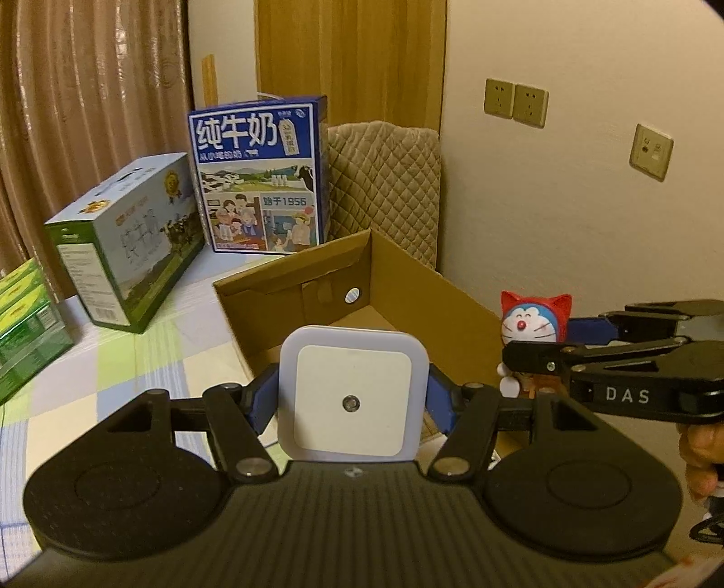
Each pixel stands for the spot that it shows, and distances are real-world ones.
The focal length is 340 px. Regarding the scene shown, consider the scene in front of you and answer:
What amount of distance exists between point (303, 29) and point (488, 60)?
44.3 cm

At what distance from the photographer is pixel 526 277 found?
802mm

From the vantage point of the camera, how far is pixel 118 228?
0.384 meters

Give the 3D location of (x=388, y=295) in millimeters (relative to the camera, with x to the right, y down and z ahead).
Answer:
(47, 10, 458)

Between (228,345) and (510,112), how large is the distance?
76.3 centimetres

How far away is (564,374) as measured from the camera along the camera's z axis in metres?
0.142

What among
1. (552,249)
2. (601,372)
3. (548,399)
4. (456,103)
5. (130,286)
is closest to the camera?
(548,399)

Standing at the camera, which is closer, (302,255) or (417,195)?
(302,255)

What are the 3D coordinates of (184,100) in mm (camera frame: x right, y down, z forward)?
(-670, -745, 1072)

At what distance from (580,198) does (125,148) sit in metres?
1.495

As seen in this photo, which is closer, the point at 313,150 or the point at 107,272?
the point at 107,272

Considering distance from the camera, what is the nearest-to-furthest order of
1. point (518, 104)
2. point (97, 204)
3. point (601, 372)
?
point (601, 372) → point (97, 204) → point (518, 104)

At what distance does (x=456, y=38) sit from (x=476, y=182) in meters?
0.401

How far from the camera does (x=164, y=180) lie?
0.485 m

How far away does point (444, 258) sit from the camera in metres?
1.041

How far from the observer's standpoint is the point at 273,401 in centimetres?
12.7

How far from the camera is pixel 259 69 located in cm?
52.0

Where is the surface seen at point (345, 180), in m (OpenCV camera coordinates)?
(-0.018, -0.228, 0.694)

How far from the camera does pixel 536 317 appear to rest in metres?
0.181

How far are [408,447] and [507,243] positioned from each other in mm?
810

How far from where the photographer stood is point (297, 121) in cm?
46.8

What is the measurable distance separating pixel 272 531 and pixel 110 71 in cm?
146.7

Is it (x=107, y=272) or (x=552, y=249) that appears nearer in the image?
(x=107, y=272)
